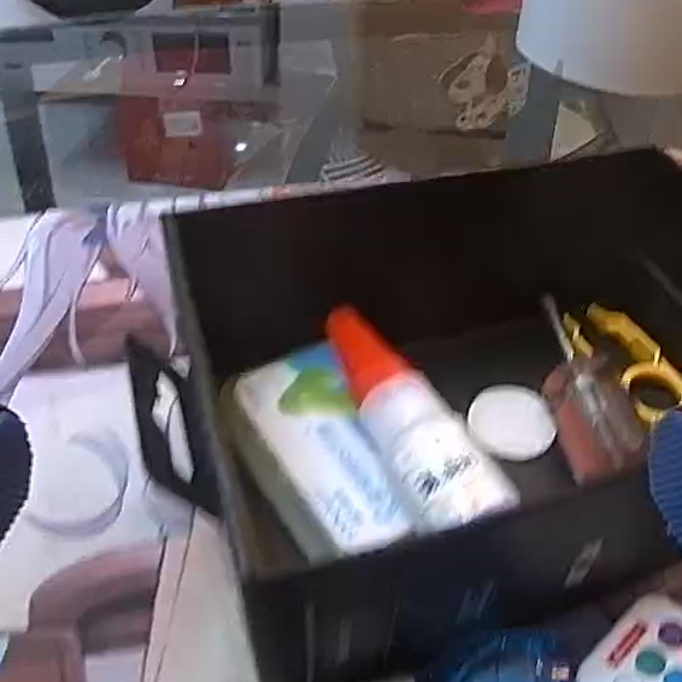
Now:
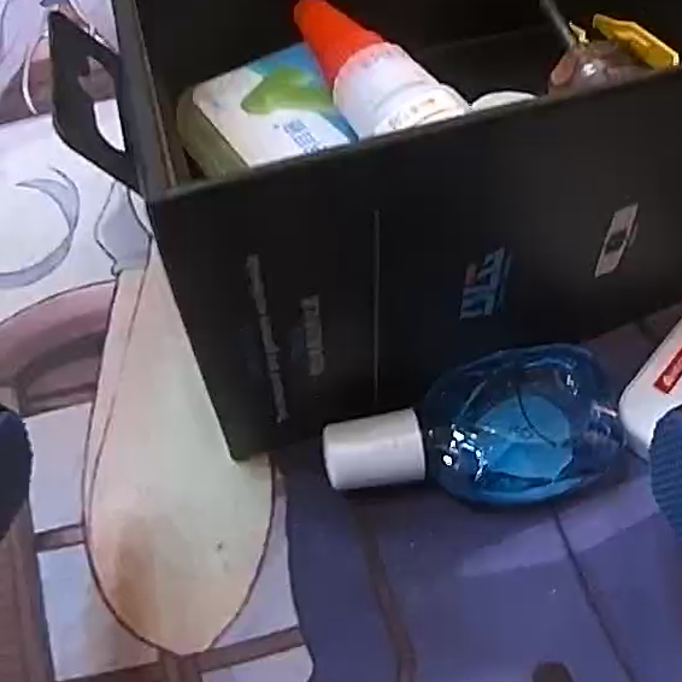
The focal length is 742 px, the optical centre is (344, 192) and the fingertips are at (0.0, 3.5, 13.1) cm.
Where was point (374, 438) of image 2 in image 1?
out of view
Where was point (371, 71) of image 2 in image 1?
[394, 402]
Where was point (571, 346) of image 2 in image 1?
[542, 628]
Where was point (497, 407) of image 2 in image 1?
[479, 681]
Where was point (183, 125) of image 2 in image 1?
[226, 416]
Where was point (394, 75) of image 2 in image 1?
[414, 406]
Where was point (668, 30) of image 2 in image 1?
[652, 324]
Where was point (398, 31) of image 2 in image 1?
[417, 333]
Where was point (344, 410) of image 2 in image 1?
[358, 673]
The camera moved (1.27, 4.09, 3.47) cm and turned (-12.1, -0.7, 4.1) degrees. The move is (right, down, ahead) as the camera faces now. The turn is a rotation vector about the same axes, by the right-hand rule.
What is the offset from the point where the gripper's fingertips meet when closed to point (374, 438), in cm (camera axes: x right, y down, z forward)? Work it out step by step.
Same point in image 1: out of view, so can't triangulate
Depth ≈ 13.1 cm
Right of the camera ≈ 0.6 cm
Down from the camera ≈ 4.5 cm
From the fingertips = (right, down, depth) - fingertips = (0.6, 4.5, 13.1) - (0.0, 3.5, 13.1) = (0.6, 1.0, 0.0) cm
Between the fingers? maybe
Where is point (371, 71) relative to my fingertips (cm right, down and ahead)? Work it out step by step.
Same point in image 1: (394, 402)
Lens distortion: small
Without the rotation = (394, 402) rotated by (12.1, 0.7, -4.1) degrees = (410, 236)
Parallax in y = 236 - 71 = 165 px
Pixels from centre = 236 - 192 = 44 px
Depth = (focal length · move down - pixels from centre · move ahead) / parallax = (742 · 4.09 - 44 · 3.47) / 165 = (3034.78 - 152.68) / 165 = 2882.1 / 165 = 17.5 cm
Right of the camera = (x - centre x) · depth / focal length = (371 - 344) · 17.5 / 742 = 0.6 cm
Down from the camera = (y - centre y) · depth / focal length = (71 - 192) · 17.5 / 742 = -2.9 cm
From the fingertips = (right, down, depth) - fingertips = (0.6, -2.9, 17.5) - (0.0, 3.5, 13.1) = (0.6, -6.4, 4.4) cm
Between the fingers? no
